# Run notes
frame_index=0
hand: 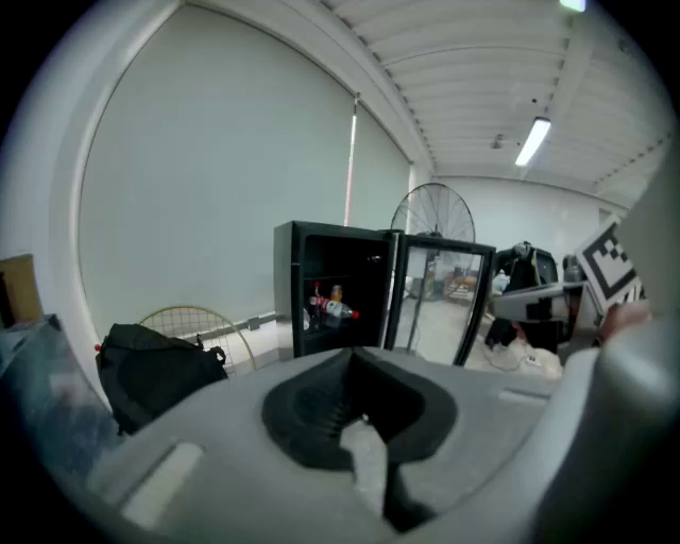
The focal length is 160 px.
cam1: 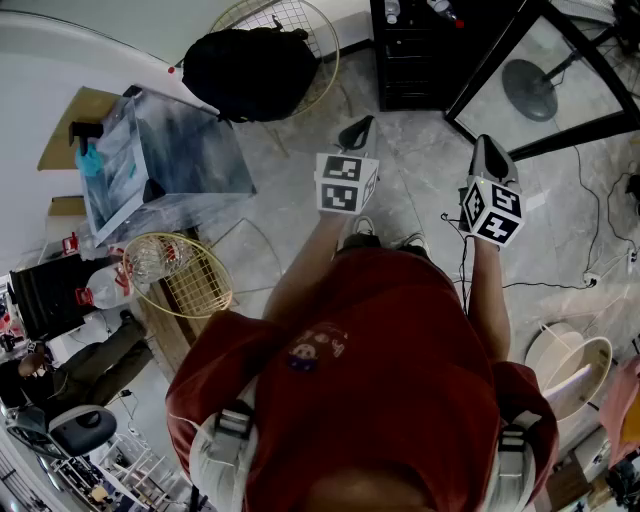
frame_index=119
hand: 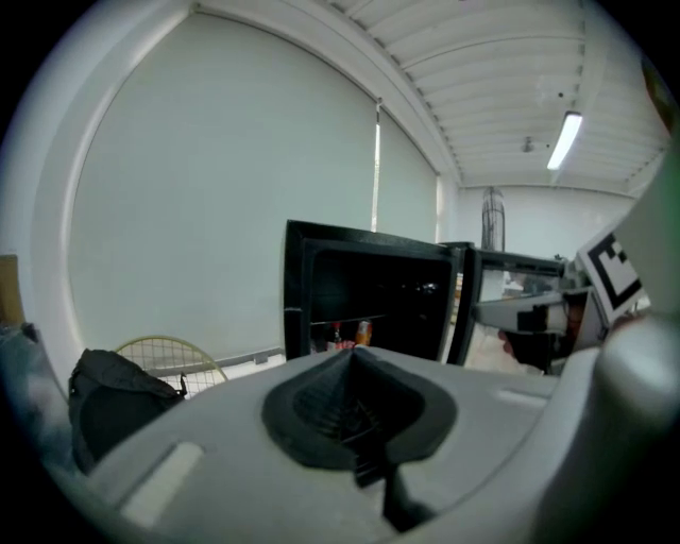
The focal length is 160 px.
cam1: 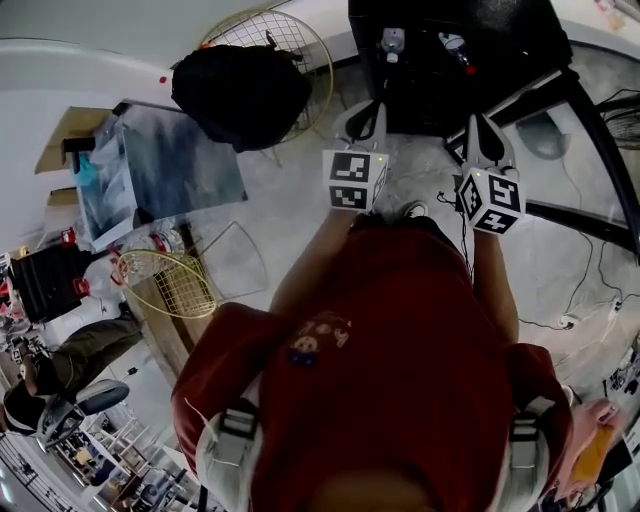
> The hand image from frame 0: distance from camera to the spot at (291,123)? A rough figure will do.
847 mm.
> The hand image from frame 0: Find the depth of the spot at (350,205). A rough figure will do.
1470 mm.
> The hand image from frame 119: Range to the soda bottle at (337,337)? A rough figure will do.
445 mm.
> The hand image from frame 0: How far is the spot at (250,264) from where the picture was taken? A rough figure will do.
868 mm.
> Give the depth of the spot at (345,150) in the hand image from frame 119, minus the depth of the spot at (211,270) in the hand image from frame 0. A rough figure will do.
281 mm.
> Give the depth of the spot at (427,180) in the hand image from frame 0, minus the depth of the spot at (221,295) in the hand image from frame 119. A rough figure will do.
2462 mm.
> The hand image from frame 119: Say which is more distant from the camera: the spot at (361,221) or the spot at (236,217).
The spot at (361,221).
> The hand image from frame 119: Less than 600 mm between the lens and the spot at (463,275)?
Yes.
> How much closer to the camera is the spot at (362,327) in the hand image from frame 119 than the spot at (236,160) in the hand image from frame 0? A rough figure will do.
116 mm.
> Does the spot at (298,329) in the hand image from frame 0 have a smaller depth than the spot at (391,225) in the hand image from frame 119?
Yes.
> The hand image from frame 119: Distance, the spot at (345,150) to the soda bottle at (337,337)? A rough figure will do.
1166 mm.
